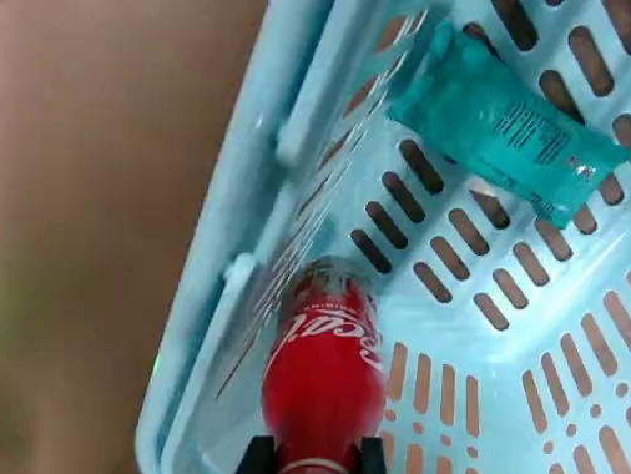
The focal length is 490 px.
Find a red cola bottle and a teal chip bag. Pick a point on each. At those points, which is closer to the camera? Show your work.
Red cola bottle: pixel (317, 374), depth ≈ 16.8 cm
Teal chip bag: pixel (505, 117), depth ≈ 25.3 cm
Comparison: 16.8 < 25.3
Answer: red cola bottle
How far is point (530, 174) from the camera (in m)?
0.267
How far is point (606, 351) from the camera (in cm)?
28.5
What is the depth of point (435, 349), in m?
0.335
